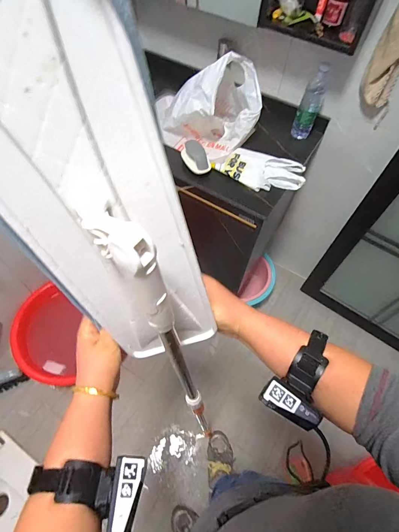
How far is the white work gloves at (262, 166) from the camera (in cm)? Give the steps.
Opposite edges: (218, 164), (303, 185)
Real span across the line of sight ≈ 25.4 cm
Span in the image = √((303 - 218)² + (185 - 164)²) = 88 px
Focal length ≈ 300 px
Depth = focal length · real span / span in the image = 300 · 25.4 / 88 = 86.6 cm
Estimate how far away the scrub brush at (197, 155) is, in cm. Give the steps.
Opposite edges: (186, 141), (204, 174)
Real span across the line of sight ≈ 10.9 cm
Span in the image = √((204 - 186)² + (174 - 141)²) = 38 px
Depth = focal length · real span / span in the image = 300 · 10.9 / 38 = 86.1 cm
